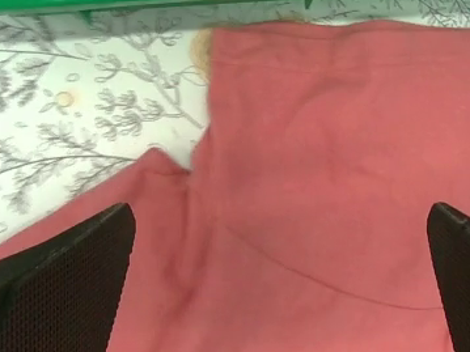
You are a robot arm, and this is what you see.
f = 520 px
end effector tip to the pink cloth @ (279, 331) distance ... 182 mm
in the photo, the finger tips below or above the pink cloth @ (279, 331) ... above
